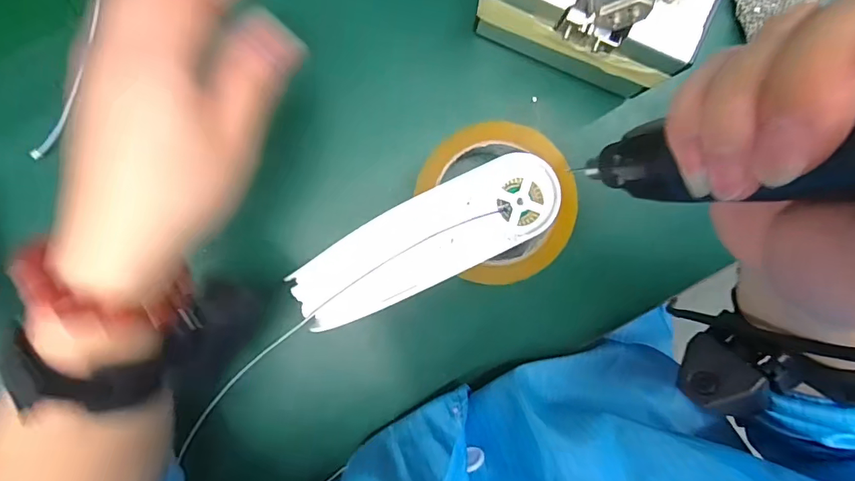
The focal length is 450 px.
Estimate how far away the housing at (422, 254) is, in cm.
27.5
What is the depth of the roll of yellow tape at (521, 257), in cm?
30.4
